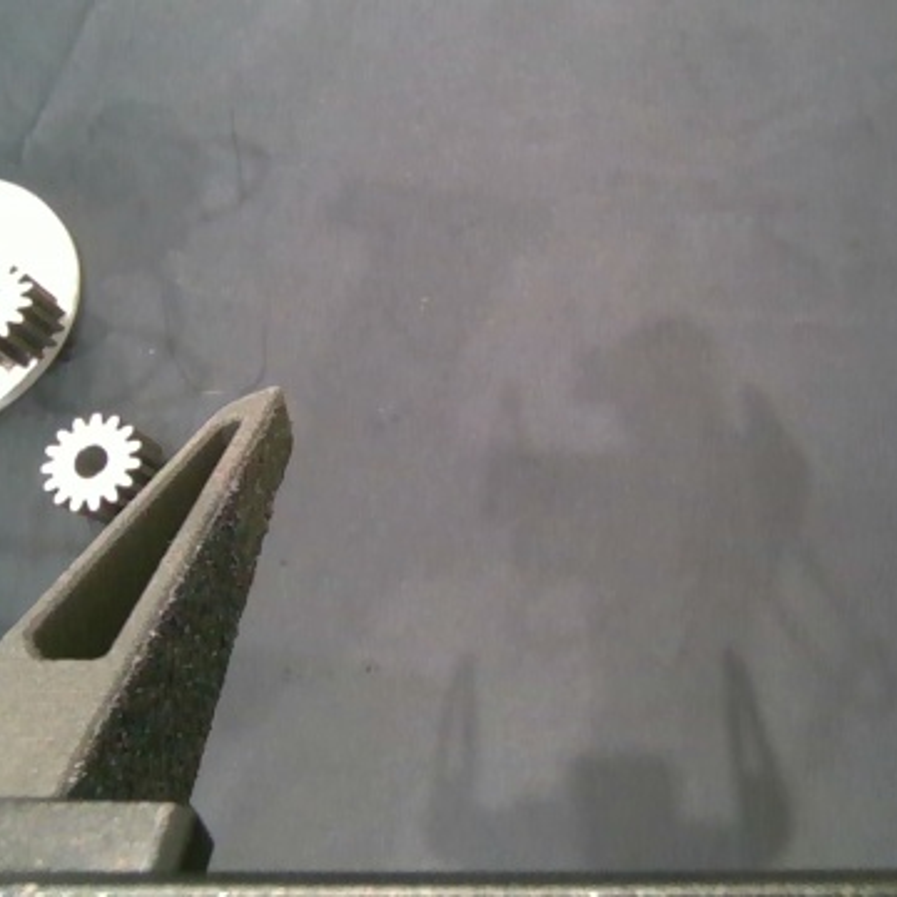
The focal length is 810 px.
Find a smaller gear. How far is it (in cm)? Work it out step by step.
Position in the image: (103, 464)
Edges: (67, 508), (127, 424)
Size in the image = √((127 - 67)² + (508 - 424)²) = 103 px
Actual size ≈ 4.0 cm
Distance = focal length · actual size / size in the image = 810 · 4.0 / 103 = 31.5 cm
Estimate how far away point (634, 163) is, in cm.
39.1
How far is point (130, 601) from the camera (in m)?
0.090
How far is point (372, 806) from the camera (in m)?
0.306
